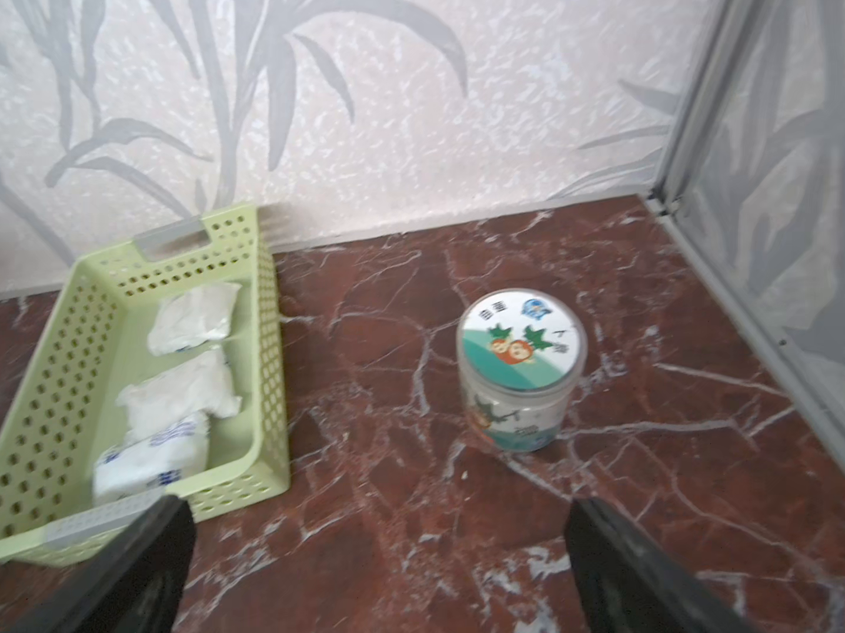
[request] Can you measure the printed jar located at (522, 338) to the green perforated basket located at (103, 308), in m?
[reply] 0.460
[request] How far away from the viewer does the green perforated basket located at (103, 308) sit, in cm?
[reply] 46.1
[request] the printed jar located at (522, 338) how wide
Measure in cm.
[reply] 7.8
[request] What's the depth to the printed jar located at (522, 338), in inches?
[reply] 10.7
